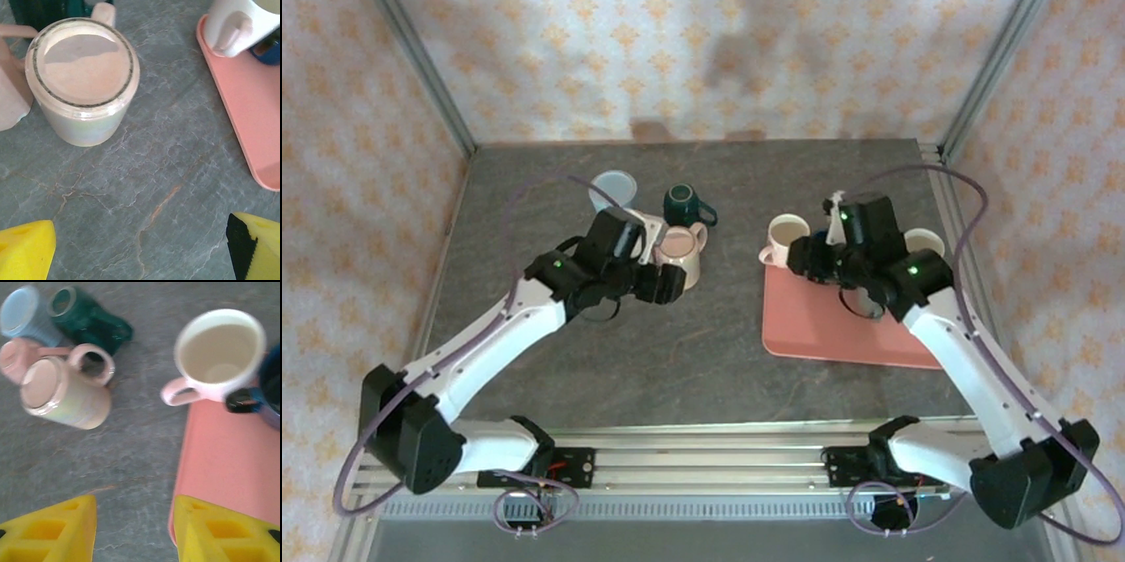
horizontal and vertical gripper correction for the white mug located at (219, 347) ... 3.7 inches right, 1.3 inches up
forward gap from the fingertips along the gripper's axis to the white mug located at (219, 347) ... 7.8 inches
